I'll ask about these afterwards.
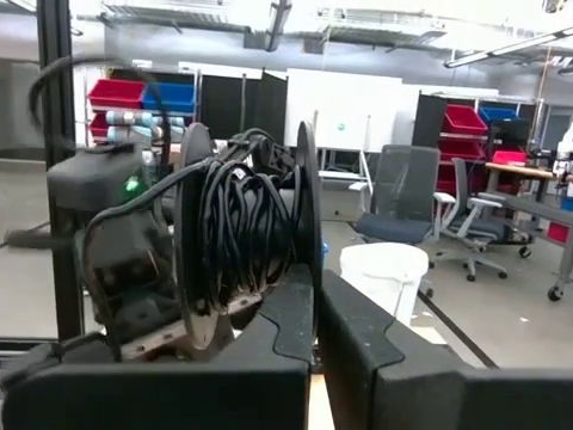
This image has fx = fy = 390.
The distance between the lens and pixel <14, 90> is 5.3m.
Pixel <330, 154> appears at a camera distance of 5.1m.
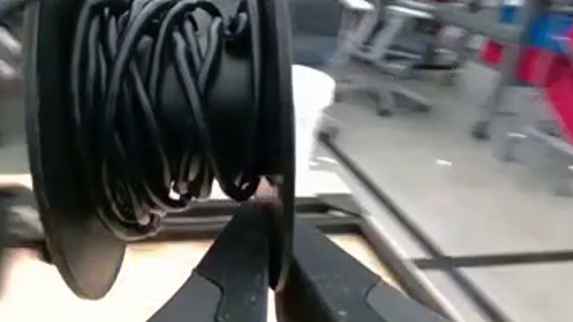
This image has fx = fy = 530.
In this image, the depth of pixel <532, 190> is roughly 2.8m.
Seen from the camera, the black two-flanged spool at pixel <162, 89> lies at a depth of 0.1m.
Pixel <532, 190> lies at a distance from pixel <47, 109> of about 3.0m.
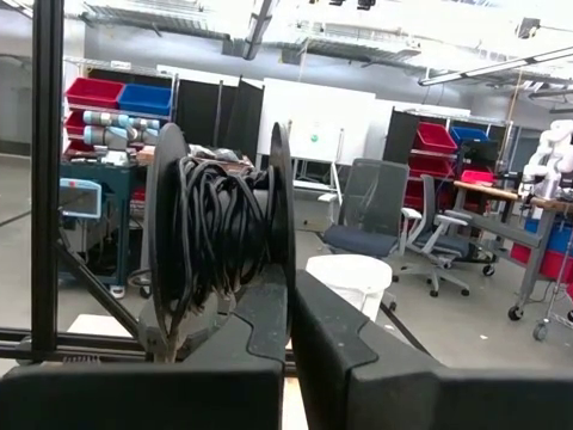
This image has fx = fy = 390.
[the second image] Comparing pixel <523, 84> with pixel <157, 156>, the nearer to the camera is pixel <157, 156>.
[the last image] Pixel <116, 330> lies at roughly 0.8m from the camera.
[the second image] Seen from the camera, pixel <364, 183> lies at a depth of 2.6m.
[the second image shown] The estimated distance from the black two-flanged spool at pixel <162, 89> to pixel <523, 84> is 3.5m.
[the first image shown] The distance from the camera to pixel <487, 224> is 3.4m.
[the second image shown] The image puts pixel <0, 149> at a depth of 2.3m.
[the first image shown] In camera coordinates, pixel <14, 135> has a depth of 5.4m.
